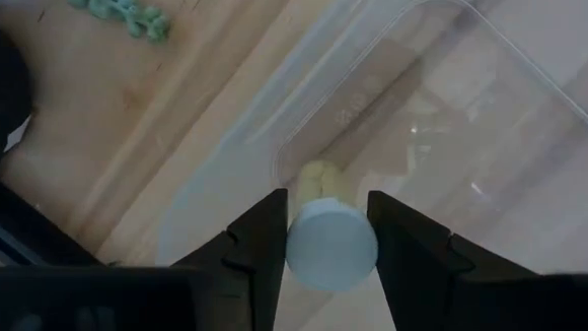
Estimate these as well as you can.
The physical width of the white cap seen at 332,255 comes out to 2.6 cm.
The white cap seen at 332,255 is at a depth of 9.3 cm.
